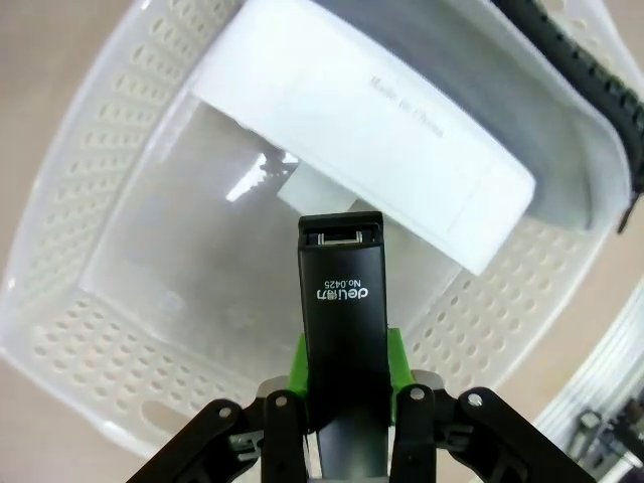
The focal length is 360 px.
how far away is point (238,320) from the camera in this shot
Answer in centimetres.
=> 20.5 centimetres
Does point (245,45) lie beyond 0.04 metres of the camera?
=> Yes
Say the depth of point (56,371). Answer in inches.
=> 5.1 inches
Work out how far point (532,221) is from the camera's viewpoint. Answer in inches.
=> 6.9 inches
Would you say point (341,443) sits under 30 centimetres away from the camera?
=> Yes
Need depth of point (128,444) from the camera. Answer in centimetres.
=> 13.6 centimetres
